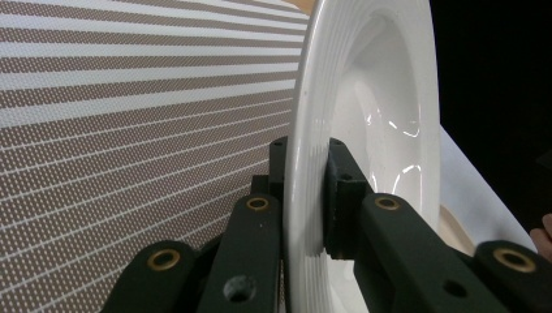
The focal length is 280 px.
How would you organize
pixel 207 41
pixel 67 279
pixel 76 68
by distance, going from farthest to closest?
pixel 207 41 → pixel 76 68 → pixel 67 279

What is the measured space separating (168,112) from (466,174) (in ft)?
1.493

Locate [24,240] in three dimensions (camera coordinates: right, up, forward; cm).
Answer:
(-11.0, -3.7, 12.2)

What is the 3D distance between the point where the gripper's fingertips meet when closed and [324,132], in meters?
0.026

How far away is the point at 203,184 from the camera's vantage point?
0.607ft

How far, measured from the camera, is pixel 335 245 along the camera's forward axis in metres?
0.081

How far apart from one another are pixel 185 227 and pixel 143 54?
0.136m

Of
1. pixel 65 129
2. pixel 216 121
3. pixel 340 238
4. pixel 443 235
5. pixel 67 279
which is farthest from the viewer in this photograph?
pixel 443 235

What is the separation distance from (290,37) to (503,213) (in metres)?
0.427

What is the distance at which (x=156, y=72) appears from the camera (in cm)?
21.0

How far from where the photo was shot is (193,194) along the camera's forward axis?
17.7 cm

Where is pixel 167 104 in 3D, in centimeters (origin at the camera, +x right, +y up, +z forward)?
(-7.7, 3.7, 20.0)

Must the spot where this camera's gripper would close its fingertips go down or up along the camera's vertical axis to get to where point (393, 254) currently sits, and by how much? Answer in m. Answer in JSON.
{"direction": "down", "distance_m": 0.018}

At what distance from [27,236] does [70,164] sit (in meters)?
0.039

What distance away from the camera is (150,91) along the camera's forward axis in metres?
0.198

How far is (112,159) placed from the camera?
0.526ft

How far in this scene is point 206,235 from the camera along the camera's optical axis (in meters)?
0.168

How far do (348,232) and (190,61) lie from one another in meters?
0.205

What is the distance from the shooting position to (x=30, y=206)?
130mm

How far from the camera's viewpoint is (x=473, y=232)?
1.185 feet

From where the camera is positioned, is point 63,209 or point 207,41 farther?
point 207,41

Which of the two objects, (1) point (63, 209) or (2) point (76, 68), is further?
(2) point (76, 68)

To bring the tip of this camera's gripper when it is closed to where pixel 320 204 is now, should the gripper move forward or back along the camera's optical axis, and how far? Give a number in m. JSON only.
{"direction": "back", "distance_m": 0.026}

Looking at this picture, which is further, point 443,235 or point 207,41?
point 443,235

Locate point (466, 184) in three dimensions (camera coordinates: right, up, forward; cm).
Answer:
(28.8, -4.2, 42.4)

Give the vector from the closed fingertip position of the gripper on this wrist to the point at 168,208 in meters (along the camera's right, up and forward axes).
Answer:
(-0.072, -0.028, 0.053)

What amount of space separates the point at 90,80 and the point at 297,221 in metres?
0.173
